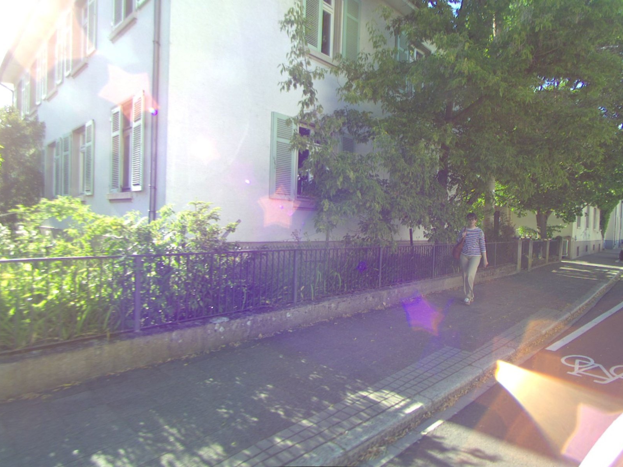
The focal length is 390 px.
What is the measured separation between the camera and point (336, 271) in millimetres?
6005

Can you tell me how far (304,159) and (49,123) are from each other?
35.3 ft

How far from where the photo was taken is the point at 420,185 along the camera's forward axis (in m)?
7.51

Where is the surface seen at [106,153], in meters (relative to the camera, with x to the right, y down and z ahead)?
(-4.59, -1.73, 8.69)

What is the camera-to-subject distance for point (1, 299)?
10.9 feet

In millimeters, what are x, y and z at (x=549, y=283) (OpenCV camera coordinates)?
(6491, 1310, 10483)

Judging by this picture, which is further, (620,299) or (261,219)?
(620,299)

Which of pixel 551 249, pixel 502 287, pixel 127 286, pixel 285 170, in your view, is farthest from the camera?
pixel 551 249

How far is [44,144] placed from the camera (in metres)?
13.1

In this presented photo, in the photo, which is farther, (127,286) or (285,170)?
(285,170)

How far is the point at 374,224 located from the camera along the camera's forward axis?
7.00 m

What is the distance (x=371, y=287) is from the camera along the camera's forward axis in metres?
6.78

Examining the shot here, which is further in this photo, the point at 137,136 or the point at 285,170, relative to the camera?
the point at 285,170

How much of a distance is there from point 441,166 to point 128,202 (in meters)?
6.94

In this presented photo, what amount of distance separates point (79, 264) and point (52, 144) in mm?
11683

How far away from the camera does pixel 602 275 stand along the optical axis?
1317cm

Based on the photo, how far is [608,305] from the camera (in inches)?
313

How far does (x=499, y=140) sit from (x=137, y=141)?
6907mm

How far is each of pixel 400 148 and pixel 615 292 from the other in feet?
22.1

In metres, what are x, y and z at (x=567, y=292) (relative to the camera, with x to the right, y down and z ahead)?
(6.04, 1.33, 9.05)

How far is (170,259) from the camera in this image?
4068mm

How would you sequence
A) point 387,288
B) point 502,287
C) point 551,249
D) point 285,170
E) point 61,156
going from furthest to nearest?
point 551,249 → point 61,156 → point 502,287 → point 285,170 → point 387,288

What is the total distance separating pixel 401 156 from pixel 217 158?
11.0 ft
